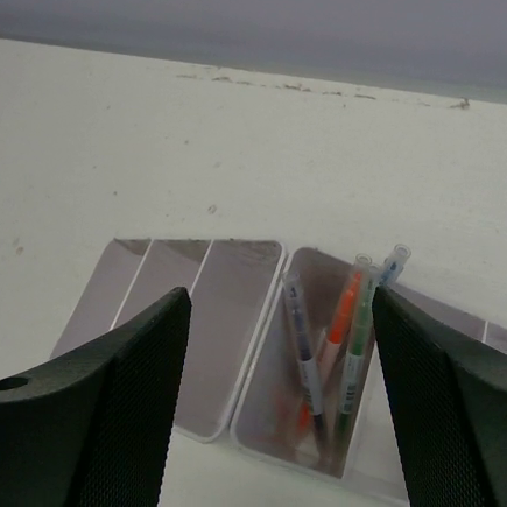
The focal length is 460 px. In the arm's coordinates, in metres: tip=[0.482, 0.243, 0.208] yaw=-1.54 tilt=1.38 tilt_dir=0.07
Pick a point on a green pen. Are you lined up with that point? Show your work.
Green pen: at (360, 332)
Spot straight below the gripper: (316, 360)
Gap right in the image ≈ 0.023 m
Gap up in the image ≈ 0.010 m
Image right, in the arm's axes = (cos(yaw), sin(yaw)) = (cos(-1.54), sin(-1.54)) = (0.031, -1.000)
Image up, in the arm's axes = (-sin(yaw), cos(yaw)) = (1.000, 0.031)
Move = gap right · image right + gap up · image up = 0.023 · (0.031, -1.000) + 0.010 · (1.000, 0.031) = (0.011, -0.023) m
Goal = tip + move = (0.482, 0.243) + (0.011, -0.023) = (0.493, 0.220) m
Distance to move = √(0.011² + (-0.023)²) = 0.025 m
Lined up (within 0.02 m)? 0.025 ≥ 0.02, so no
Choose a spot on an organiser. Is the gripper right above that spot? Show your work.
Organiser: at (241, 379)
Spot straight below the gripper: (316, 360)
Gap right in the image ≈ -0.028 m
Gap up in the image ≈ -0.017 m
Image right, in the arm's axes = (cos(yaw), sin(yaw)) = (cos(-1.54), sin(-1.54)) = (0.031, -1.000)
Image up, in the arm's axes = (-sin(yaw), cos(yaw)) = (1.000, 0.031)
Move = gap right · image right + gap up · image up = -0.028 · (0.031, -1.000) + (-0.017) · (1.000, 0.031) = (-0.018, 0.027) m
Goal = tip + move = (0.482, 0.243) + (-0.018, 0.027) = (0.464, 0.270) m
Distance to move = √((-0.018)² + 0.027²) = 0.032 m
Lined up (within 0.02 m)? 0.032 ≥ 0.02, so no
